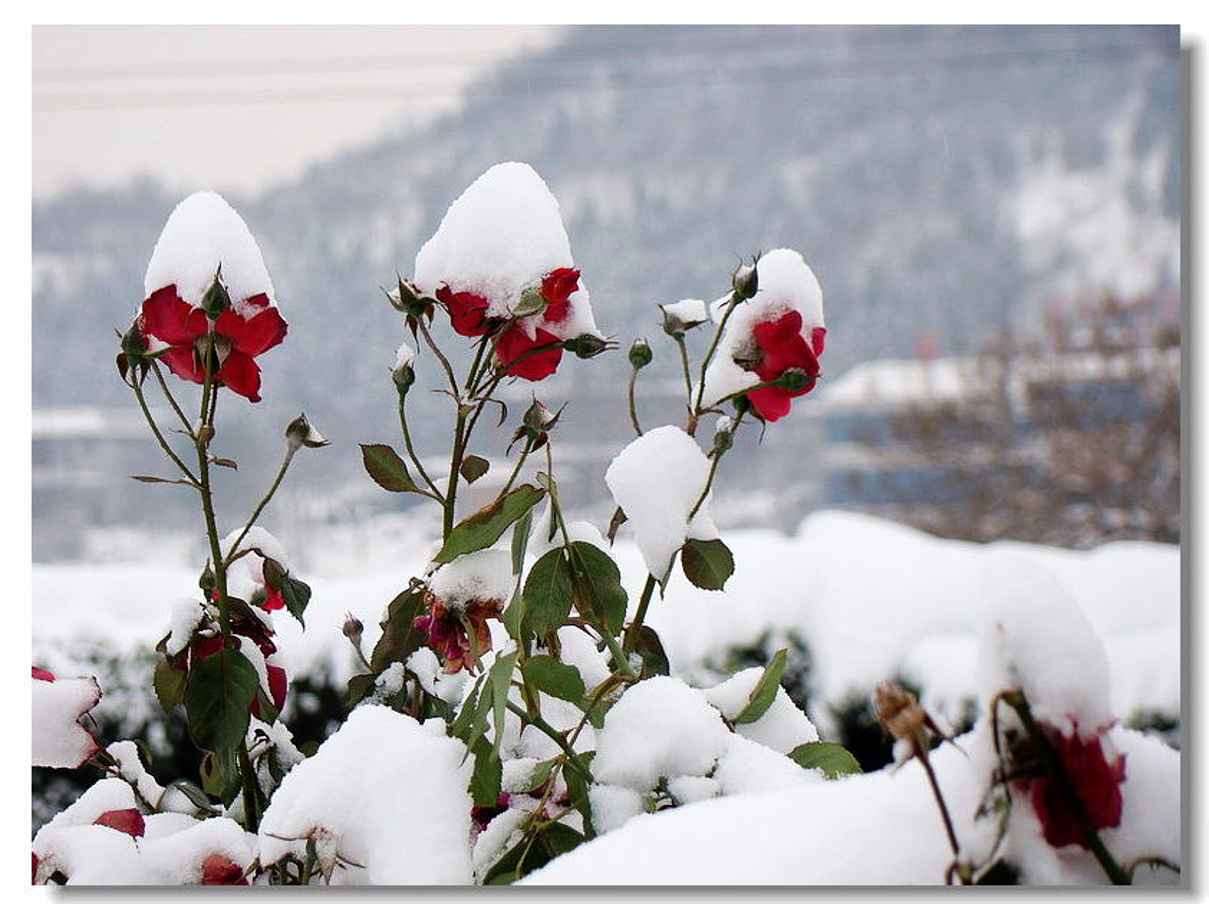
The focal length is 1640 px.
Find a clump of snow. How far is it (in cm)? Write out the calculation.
Location: (378, 804)
Opposite edges: (264, 812), (470, 799)
Span in the image = √((470 − 264)² + (812 − 799)²) = 206 px
True span ≈ 10.4 cm
Depth = focal length × true span / span in the image = 1640 × 10.4 / 206 = 82.8 cm
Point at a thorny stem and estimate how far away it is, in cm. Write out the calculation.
Location: (1064, 788)
Opposite edges: (1010, 692), (1120, 884)
Span in the image = √((1120 − 1010)² + (884 − 692)²) = 221 px
True span ≈ 9.7 cm
Depth = focal length × true span / span in the image = 1640 × 9.7 / 221 = 72.0 cm
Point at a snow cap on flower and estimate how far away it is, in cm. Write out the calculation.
Location: (507, 269)
Opposite edges: (475, 180), (547, 375)
Span in the image = √((547 − 475)² + (375 − 180)²) = 208 px
True span ≈ 11.9 cm
Depth = focal length × true span / span in the image = 1640 × 11.9 / 208 = 93.8 cm
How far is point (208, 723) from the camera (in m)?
0.96
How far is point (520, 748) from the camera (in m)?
0.94
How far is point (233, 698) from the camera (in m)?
0.96
